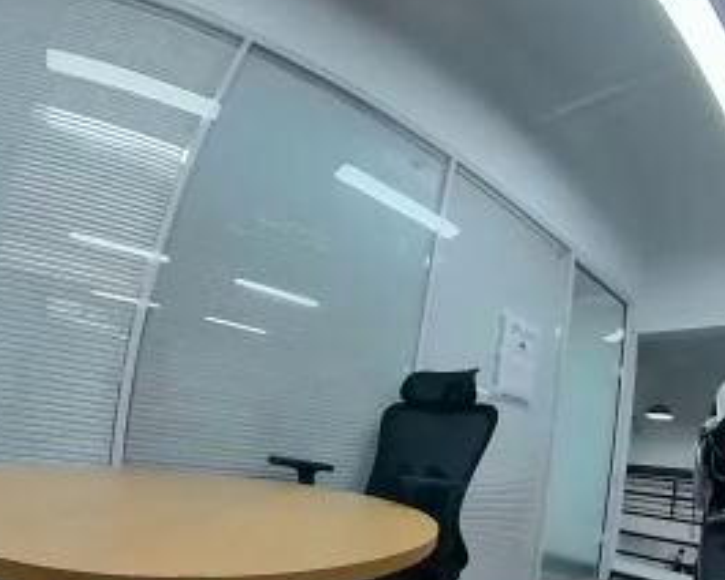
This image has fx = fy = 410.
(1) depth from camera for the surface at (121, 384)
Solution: Approximately 126 cm.
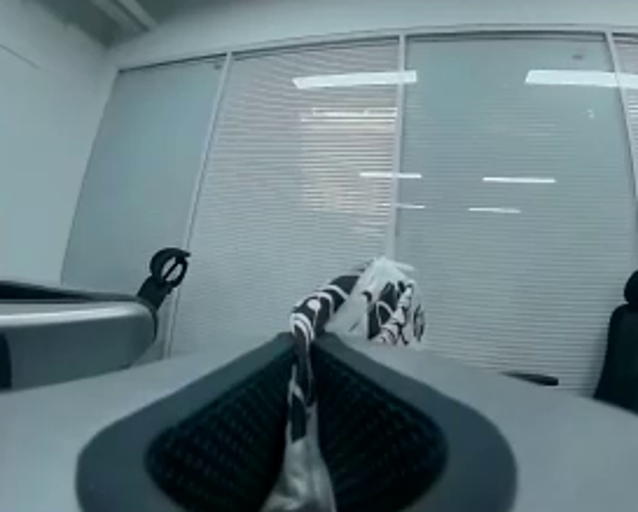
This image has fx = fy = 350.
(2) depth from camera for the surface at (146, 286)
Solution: Approximately 150 cm.
